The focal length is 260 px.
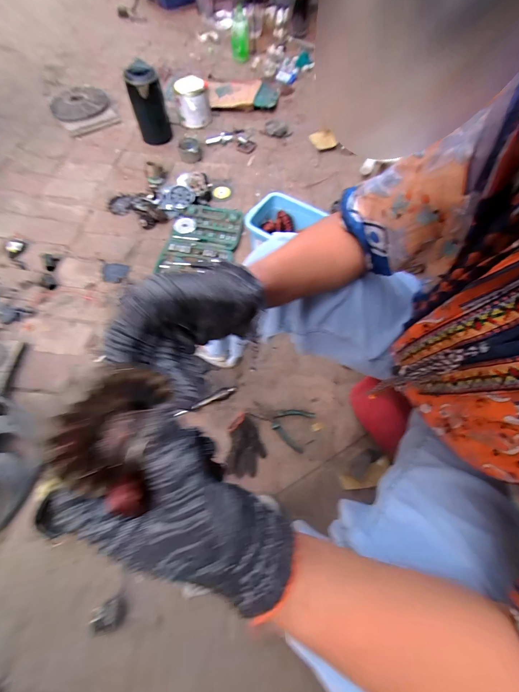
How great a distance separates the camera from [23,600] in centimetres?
58.6

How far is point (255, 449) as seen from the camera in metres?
0.695

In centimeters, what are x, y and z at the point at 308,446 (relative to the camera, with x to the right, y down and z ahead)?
(13.4, 27.4, 72.7)

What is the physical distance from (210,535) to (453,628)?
0.178 metres

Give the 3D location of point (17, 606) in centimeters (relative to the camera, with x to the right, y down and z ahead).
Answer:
(-52.7, 56.7, 58.2)

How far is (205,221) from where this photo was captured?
970 mm

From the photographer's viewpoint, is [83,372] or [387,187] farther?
[83,372]

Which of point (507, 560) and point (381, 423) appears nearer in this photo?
point (507, 560)

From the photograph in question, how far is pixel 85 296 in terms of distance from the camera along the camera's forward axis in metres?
0.872

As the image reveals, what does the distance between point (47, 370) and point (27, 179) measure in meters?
0.903

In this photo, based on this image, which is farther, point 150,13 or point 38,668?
point 150,13

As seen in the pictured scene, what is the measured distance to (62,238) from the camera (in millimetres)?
950

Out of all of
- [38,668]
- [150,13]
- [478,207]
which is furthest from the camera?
[150,13]

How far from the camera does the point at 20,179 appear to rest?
1.072 meters

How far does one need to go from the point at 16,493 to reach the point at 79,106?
1.663 metres

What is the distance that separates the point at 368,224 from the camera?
0.970ft

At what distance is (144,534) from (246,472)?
0.583 metres

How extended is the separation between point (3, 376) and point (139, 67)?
120.1 centimetres

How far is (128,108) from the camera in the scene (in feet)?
4.162

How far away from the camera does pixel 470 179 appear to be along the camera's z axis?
0.654 feet

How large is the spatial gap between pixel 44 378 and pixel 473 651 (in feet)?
3.179

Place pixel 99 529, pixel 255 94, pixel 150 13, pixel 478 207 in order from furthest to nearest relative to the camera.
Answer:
pixel 150 13 → pixel 255 94 → pixel 478 207 → pixel 99 529

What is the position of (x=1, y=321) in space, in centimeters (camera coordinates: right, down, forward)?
(-82.1, -7.7, 81.8)
